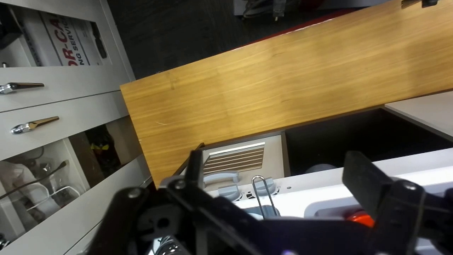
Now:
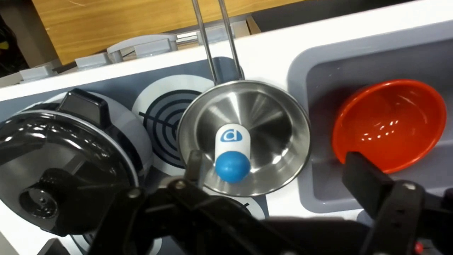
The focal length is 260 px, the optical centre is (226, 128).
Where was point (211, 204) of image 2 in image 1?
on the gripper
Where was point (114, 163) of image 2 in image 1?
out of view
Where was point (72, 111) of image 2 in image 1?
hidden
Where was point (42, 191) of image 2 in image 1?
out of view
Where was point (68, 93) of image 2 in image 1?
hidden
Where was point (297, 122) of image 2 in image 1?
hidden
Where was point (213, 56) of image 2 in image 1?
[264, 204]
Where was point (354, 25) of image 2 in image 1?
[336, 191]
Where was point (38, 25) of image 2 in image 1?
[129, 131]
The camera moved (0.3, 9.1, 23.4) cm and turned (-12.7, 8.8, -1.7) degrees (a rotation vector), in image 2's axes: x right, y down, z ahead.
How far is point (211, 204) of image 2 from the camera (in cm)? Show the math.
In image 1: it moves with the camera, so can't triangulate
Estimated depth ≈ 9.4 cm
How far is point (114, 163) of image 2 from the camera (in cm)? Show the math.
In image 1: out of view, so can't triangulate
Estimated depth ≈ 20.6 cm
